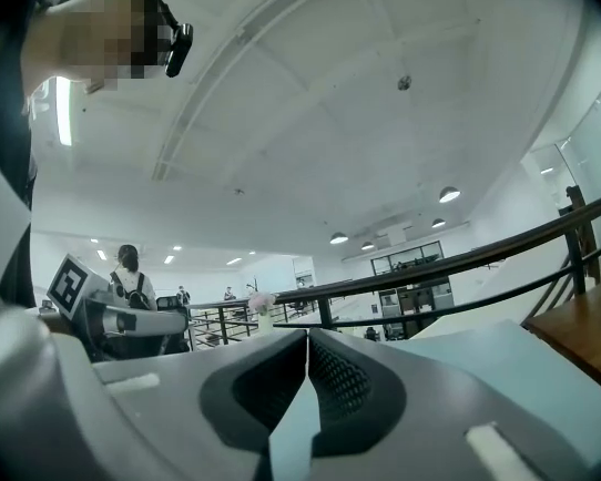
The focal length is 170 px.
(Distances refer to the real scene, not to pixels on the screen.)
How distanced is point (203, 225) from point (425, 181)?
21.325 ft

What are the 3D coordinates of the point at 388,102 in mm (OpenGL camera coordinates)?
(1542, 2508, -2352)

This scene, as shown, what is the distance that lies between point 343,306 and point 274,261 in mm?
3636

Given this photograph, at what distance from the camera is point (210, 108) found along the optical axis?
2106mm

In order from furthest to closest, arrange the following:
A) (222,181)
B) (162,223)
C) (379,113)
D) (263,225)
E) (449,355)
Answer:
(263,225), (222,181), (162,223), (379,113), (449,355)

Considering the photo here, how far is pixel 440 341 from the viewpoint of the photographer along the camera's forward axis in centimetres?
42.7

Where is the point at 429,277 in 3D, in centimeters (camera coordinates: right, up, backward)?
(60.4, -16.7, -65.6)

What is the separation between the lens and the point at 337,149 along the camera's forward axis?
3394 mm

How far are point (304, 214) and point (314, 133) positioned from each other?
9.885ft

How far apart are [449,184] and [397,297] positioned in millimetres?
5963

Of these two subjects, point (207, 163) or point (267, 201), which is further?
point (267, 201)

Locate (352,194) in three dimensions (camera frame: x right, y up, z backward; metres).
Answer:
(1.592, 1.446, -5.037)

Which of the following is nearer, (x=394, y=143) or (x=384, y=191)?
(x=394, y=143)

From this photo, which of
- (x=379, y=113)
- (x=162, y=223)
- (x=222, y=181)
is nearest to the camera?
(x=379, y=113)

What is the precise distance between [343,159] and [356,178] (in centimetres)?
90.3

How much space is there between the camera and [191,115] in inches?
78.40

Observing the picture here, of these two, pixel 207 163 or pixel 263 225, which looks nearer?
pixel 207 163

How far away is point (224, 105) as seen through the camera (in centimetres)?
214.8

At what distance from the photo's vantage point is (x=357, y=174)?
422.2cm

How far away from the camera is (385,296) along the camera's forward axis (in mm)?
8299

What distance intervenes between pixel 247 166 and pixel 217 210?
1.304 meters

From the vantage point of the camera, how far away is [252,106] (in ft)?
7.484

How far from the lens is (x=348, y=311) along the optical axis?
24.310ft
